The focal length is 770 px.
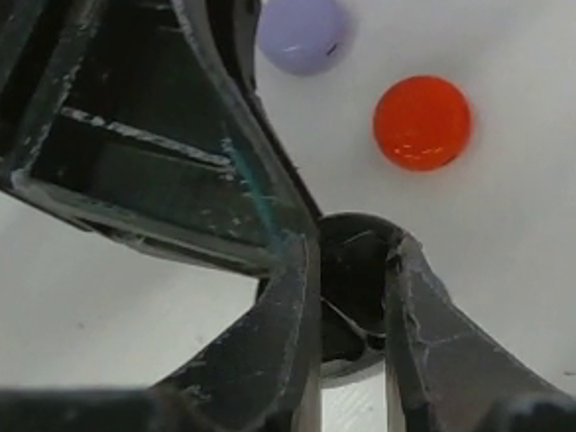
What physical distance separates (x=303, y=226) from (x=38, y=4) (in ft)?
0.324

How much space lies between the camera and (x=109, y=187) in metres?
0.213

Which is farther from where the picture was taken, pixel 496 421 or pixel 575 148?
pixel 575 148

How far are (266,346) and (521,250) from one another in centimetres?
27.9

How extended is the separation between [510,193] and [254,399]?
30.6cm

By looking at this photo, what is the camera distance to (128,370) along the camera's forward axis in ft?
1.297

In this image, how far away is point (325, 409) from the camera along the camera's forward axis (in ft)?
1.170

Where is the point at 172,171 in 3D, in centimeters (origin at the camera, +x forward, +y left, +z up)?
(21.0, 3.1, 1.2)

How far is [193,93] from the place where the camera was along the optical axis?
0.214m

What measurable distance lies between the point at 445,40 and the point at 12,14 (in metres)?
0.240

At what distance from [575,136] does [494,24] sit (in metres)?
0.077

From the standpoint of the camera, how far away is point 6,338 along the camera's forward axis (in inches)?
16.72

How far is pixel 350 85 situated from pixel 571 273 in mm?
151

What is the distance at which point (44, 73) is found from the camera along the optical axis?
0.724 ft

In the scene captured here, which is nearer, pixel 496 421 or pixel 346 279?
pixel 496 421

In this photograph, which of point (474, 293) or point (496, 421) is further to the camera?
point (474, 293)

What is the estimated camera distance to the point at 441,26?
15.73 inches

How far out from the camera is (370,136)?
0.393 meters

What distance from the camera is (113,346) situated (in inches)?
15.83

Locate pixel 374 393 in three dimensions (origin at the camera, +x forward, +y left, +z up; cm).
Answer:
(35.2, -4.0, -8.0)

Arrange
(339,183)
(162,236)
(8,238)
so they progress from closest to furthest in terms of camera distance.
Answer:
(162,236), (339,183), (8,238)

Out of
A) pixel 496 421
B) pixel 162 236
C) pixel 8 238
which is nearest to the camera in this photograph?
pixel 496 421

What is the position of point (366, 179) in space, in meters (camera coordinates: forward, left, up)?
(0.386, -0.040, 0.019)
